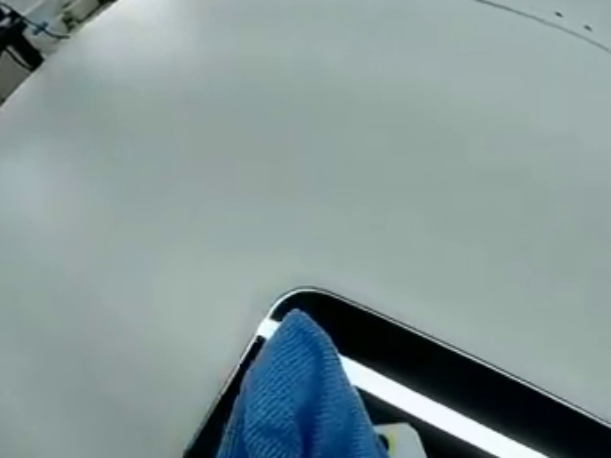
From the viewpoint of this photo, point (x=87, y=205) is 22.5 cm away.
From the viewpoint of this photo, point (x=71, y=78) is 38.6 cm away.
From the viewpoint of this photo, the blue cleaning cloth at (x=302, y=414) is 9.9 cm away.
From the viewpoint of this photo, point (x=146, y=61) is 33.4 cm away.
